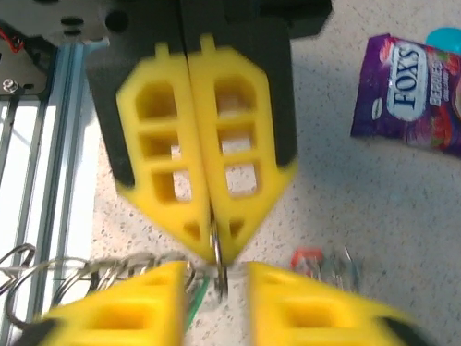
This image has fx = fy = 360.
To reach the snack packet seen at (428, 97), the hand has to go right.
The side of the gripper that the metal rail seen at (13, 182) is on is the left.
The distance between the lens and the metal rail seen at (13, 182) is 33.0 centimetres.
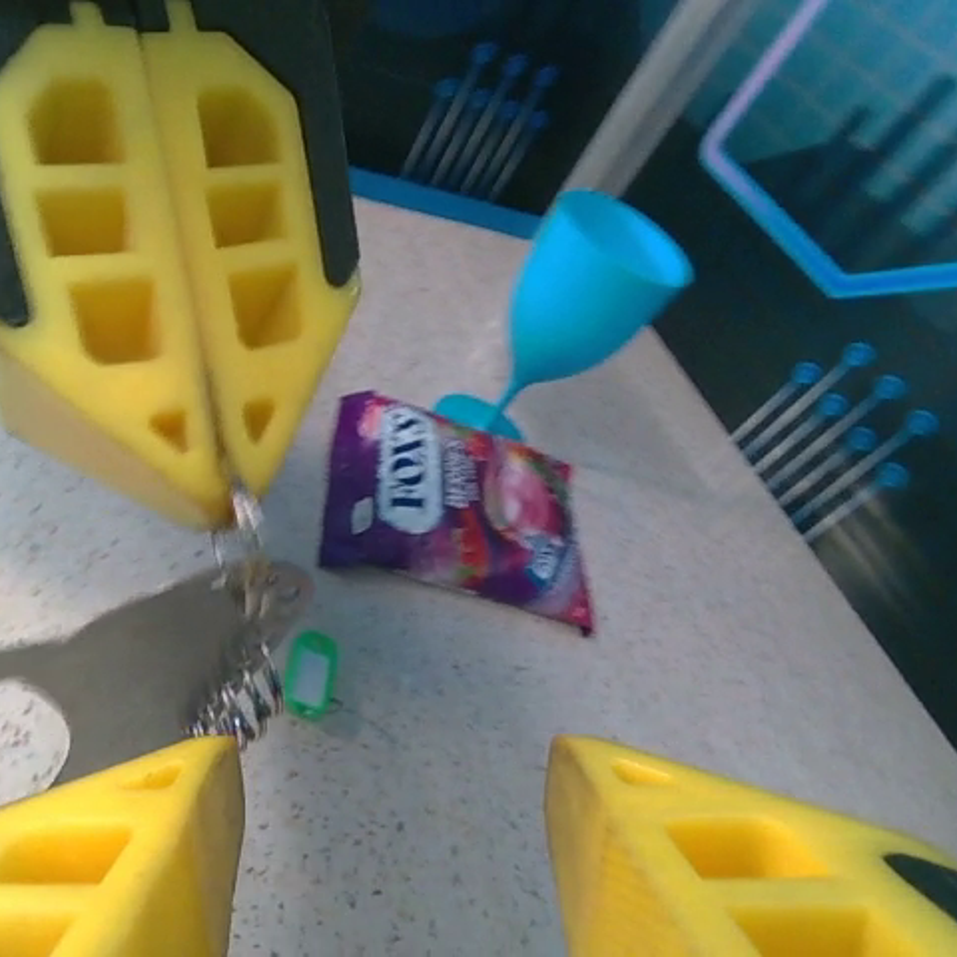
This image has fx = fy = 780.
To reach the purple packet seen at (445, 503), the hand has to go right.
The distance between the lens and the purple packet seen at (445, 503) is 43.2 centimetres.
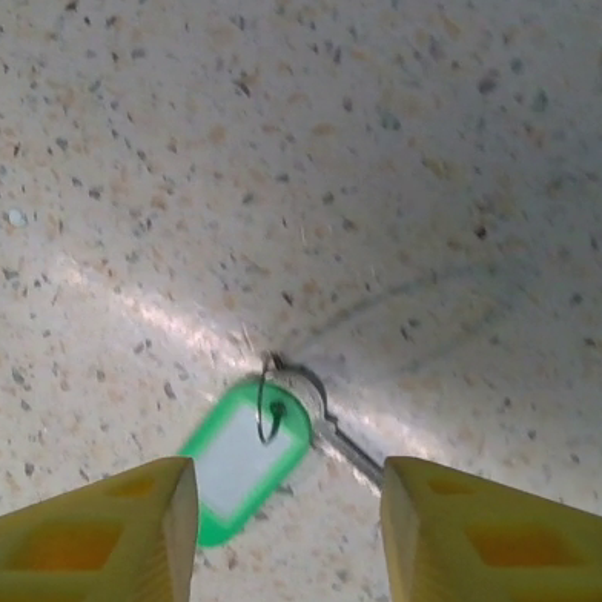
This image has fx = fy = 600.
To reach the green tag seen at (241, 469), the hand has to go left.
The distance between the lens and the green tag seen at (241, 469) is 13.6 centimetres.
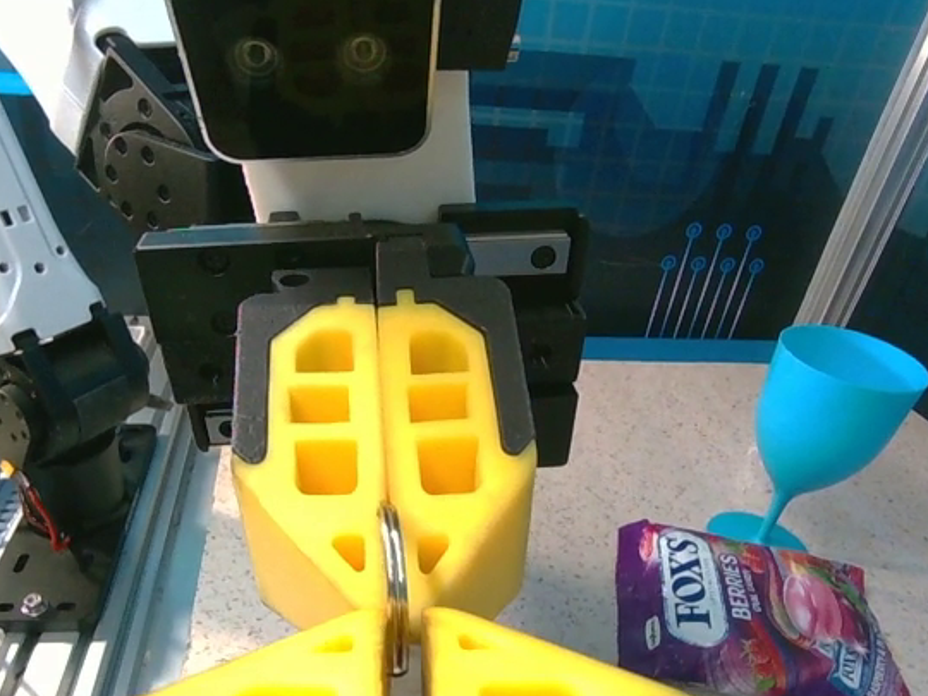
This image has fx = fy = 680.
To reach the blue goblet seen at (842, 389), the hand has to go right.
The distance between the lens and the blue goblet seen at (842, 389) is 38.3 centimetres.
